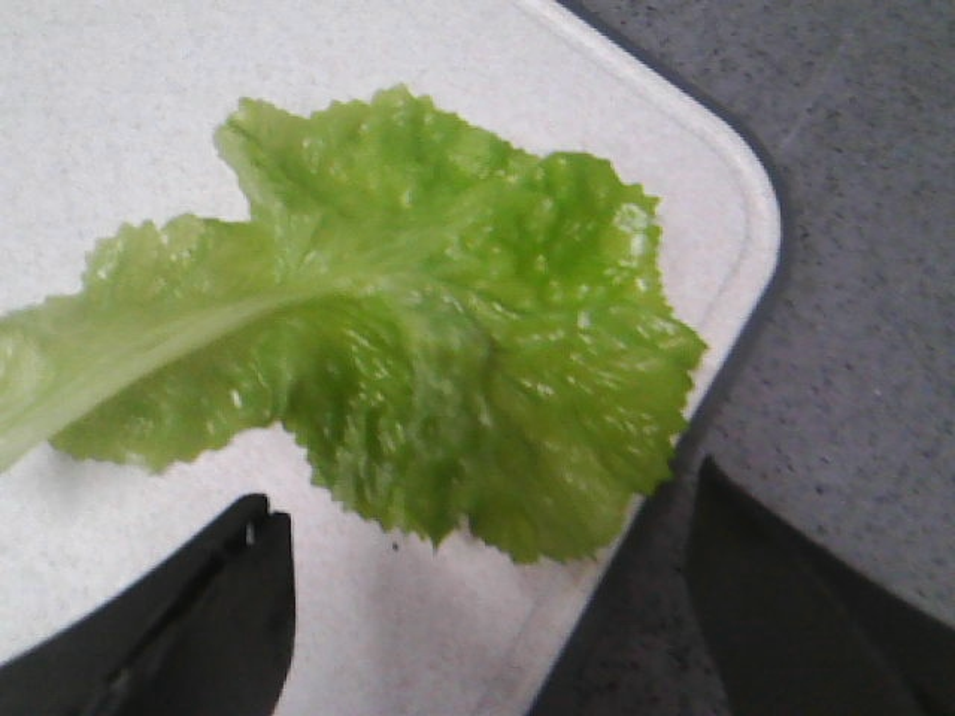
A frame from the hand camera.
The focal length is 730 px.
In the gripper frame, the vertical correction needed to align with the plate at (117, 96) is 2.5 inches up.
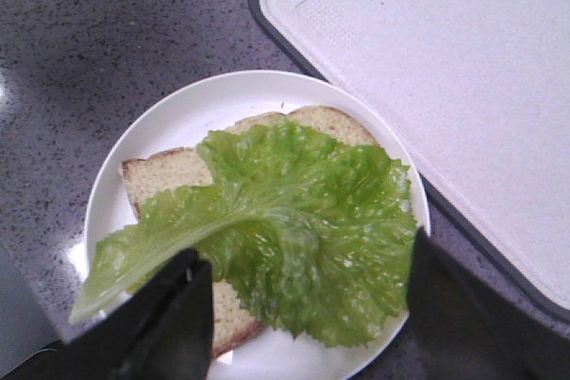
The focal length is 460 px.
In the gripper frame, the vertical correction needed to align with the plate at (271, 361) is 4.2 inches down.
